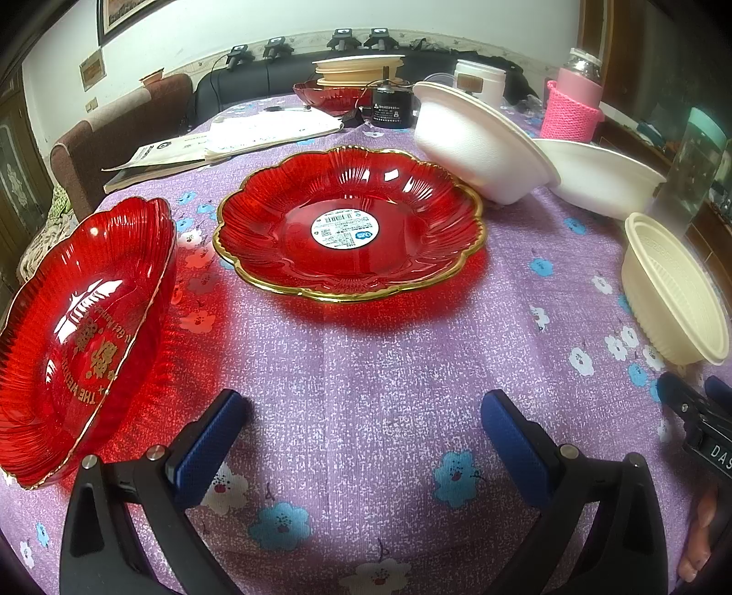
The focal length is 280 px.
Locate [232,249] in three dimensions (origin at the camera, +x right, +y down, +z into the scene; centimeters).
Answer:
(-6.8, -3.1, 13.4)

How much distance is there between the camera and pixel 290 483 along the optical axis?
0.090 m

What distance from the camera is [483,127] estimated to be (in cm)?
13.1

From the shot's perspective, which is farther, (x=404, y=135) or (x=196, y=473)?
(x=404, y=135)

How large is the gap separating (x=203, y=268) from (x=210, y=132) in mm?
299

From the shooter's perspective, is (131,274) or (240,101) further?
(240,101)

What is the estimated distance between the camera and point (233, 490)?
86 mm

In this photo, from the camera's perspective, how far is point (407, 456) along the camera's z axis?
98mm

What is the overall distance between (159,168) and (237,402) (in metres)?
0.332

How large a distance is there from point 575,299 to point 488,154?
0.354ft

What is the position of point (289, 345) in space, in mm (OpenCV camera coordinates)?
(-34, 17, 127)

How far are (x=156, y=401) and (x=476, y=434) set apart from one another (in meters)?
0.148

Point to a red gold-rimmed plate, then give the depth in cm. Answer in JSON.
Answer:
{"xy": [349, 224], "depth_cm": 17.9}

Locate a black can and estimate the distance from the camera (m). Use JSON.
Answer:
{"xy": [391, 103], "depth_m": 0.286}

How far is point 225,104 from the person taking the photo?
3.307 ft

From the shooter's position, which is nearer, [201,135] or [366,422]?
[366,422]

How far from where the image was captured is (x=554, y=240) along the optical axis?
18.1 centimetres

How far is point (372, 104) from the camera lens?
0.975ft

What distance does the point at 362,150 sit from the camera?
197 millimetres
